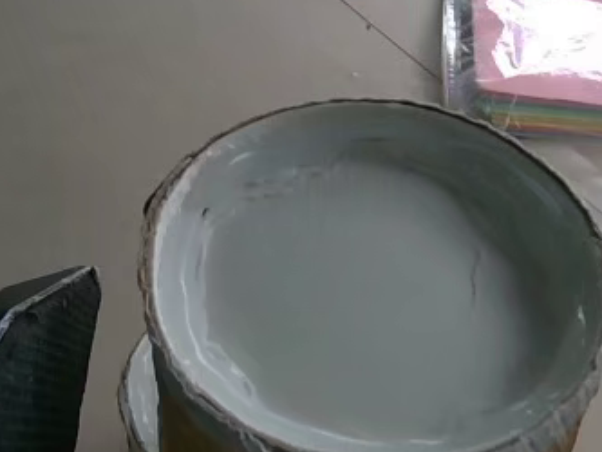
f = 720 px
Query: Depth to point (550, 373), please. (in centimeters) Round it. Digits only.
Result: 8
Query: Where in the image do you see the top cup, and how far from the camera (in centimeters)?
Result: (378, 317), 8 centimetres
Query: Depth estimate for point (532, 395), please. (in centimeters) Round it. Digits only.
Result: 7
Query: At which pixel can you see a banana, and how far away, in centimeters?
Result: not found
